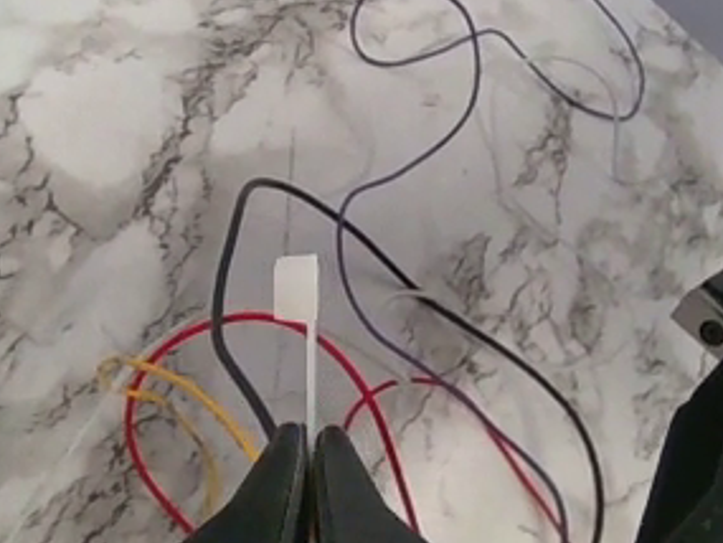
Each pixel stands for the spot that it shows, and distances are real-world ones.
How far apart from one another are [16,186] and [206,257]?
0.060 m

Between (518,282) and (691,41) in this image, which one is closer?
(518,282)

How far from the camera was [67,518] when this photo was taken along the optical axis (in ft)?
0.773

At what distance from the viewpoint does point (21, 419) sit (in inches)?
9.57

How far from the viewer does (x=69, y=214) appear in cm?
28.7

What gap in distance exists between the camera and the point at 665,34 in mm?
599

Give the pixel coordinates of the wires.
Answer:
[386,379]

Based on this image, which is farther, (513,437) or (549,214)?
(549,214)

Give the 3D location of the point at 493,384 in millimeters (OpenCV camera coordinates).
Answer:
(46, 40, 347)

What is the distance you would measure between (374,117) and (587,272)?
109mm

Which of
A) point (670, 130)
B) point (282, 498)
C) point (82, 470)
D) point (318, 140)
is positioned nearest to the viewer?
point (282, 498)

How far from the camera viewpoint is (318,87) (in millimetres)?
385

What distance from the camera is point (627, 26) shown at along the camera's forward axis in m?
0.573

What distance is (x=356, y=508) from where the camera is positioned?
0.353ft

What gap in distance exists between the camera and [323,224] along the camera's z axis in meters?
0.343

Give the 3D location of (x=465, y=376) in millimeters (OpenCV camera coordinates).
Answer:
(35, 36, 341)

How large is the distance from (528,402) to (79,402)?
164mm
